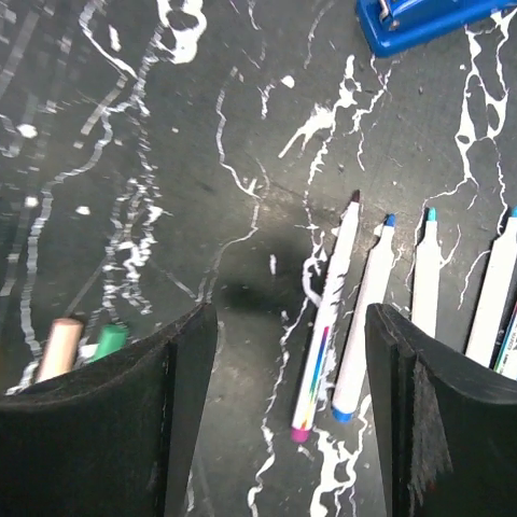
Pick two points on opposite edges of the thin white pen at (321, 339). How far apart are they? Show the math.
Physical span ≈ 13.6 cm
Opposite edges: (297, 442), (356, 191)
Span in the image = √((356 − 297)² + (442 − 191)²) = 258 px
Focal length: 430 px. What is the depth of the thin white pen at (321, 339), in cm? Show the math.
Depth = focal length × physical span / span in the image = 430 × 13.6 / 258 = 22.7 cm
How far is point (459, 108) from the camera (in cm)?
22.3
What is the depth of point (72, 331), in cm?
21.6
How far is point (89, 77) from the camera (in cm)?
21.4
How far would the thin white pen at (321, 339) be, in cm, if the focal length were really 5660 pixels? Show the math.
Depth = focal length × physical span / span in the image = 5660 × 13.6 / 258 = 298.4 cm
